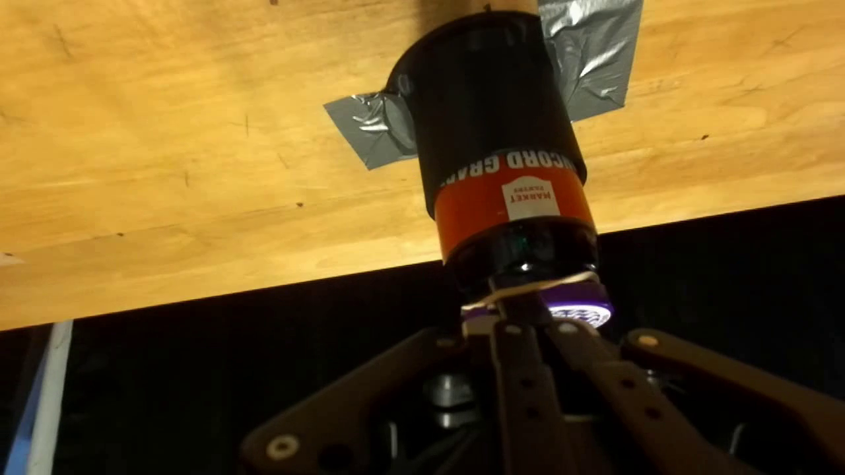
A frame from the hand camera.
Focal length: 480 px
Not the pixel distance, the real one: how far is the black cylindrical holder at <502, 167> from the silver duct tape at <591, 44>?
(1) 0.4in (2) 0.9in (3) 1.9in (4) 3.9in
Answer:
4
